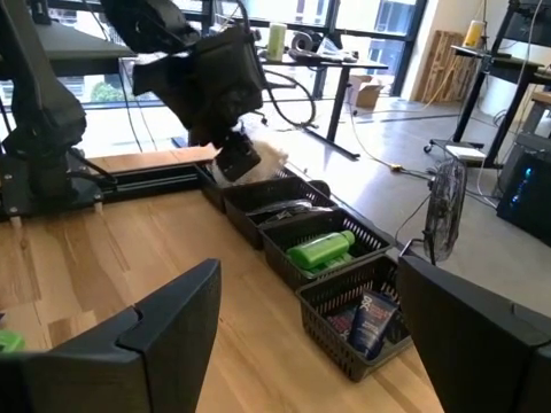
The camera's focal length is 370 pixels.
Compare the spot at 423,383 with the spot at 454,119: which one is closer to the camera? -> Closer: the spot at 423,383
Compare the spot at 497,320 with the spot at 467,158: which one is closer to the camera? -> Closer: the spot at 497,320
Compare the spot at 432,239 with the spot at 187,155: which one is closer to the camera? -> Closer: the spot at 187,155
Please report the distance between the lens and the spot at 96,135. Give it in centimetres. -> Roughly 287 centimeters.
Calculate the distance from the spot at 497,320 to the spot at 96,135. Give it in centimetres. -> Looks like 319 centimeters.
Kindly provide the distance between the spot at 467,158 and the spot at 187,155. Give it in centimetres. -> The distance is about 302 centimeters.
